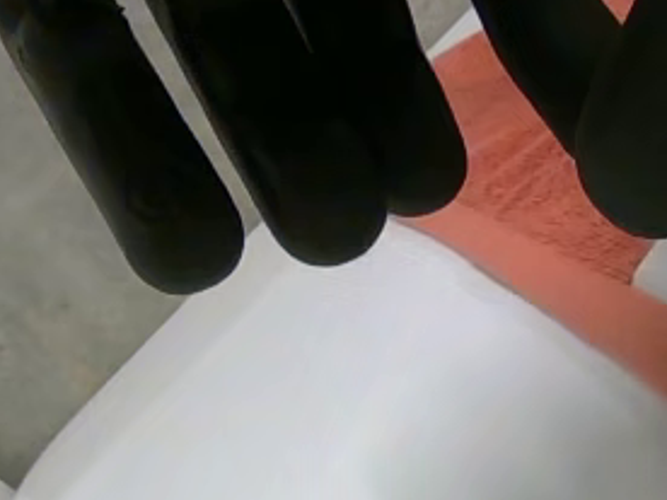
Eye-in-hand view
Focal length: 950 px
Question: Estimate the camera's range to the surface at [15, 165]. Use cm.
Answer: around 63.3 centimeters

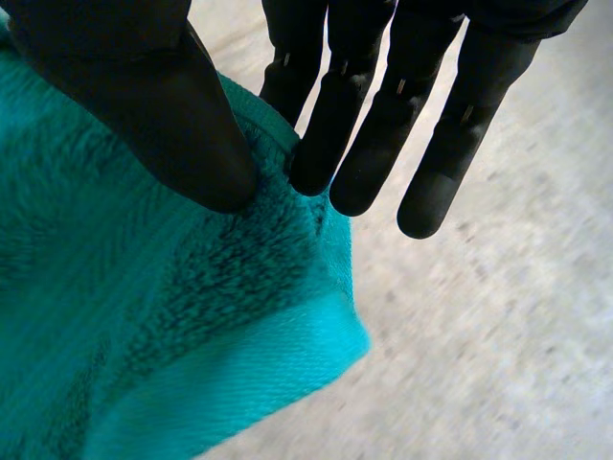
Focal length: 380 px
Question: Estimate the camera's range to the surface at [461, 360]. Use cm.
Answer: around 57.1 centimeters

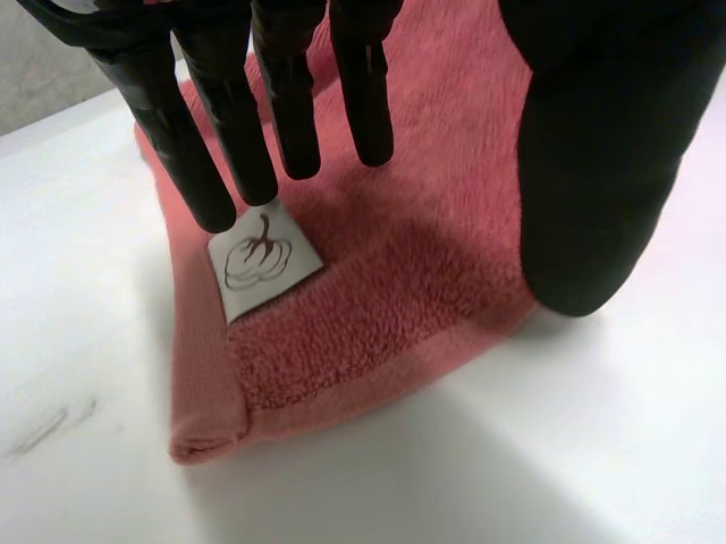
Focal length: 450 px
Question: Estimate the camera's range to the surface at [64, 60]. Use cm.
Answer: around 53.8 centimeters

